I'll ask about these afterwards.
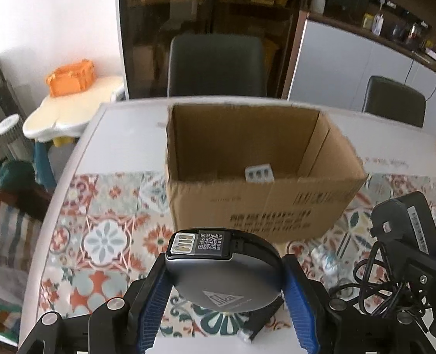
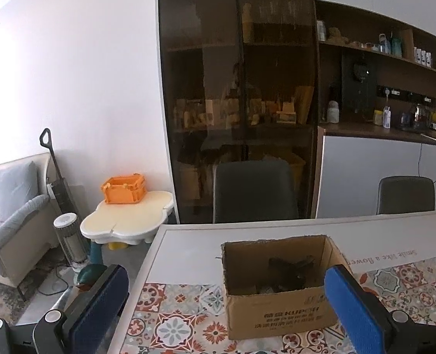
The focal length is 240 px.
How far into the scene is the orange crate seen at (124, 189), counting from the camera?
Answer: 1556 millimetres
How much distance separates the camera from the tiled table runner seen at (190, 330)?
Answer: 430 millimetres
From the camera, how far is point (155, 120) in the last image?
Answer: 1620 millimetres
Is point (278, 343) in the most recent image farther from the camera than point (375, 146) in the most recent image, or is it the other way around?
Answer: point (375, 146) in the most recent image
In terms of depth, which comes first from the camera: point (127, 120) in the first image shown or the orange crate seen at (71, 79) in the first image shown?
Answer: point (127, 120) in the first image shown
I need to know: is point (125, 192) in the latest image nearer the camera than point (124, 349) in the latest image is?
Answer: no
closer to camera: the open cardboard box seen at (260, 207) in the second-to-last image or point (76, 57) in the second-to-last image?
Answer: the open cardboard box seen at (260, 207) in the second-to-last image
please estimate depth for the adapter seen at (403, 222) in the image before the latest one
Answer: 109 millimetres
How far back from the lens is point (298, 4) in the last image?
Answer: 1029 millimetres
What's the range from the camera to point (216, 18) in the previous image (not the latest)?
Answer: 988 millimetres
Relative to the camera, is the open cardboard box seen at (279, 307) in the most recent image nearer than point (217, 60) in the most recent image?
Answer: yes
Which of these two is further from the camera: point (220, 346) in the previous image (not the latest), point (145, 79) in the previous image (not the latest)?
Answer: point (145, 79) in the previous image (not the latest)
